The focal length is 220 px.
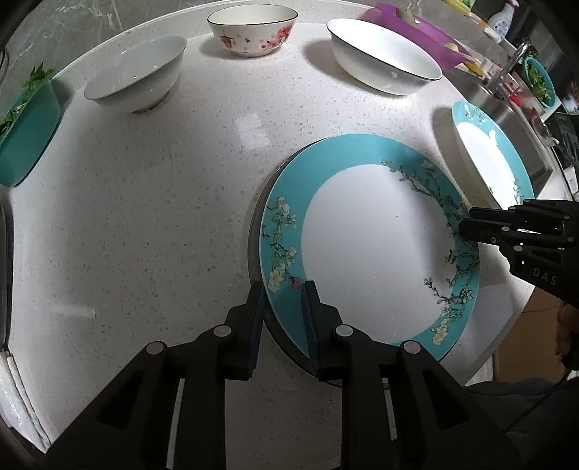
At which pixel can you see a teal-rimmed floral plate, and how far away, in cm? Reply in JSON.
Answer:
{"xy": [368, 246], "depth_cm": 14.6}

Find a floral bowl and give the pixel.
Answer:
(253, 30)

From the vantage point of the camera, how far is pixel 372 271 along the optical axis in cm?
14.2

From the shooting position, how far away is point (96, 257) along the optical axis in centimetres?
12.8

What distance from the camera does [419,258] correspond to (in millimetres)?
147

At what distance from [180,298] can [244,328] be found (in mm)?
73

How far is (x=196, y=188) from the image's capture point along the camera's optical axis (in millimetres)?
152

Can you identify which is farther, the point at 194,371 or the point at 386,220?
the point at 386,220

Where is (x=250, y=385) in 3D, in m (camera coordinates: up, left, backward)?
(-0.098, 0.022, -0.118)

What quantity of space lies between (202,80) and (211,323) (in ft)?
0.771

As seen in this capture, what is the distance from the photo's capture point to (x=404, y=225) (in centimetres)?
15.3

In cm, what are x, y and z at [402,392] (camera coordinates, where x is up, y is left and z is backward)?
(-5.1, -3.8, -5.0)

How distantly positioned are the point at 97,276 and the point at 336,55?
31.7 cm

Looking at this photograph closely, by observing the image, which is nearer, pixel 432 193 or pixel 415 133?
pixel 432 193

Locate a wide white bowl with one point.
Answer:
[383,60]

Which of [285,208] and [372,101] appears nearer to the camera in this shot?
[285,208]

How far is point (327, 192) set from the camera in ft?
0.496

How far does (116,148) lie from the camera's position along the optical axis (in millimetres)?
158

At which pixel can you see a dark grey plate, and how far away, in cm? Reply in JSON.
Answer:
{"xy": [255, 249], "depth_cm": 13.0}

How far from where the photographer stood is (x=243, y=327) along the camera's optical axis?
8.0 cm

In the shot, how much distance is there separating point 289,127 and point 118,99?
6.34 inches
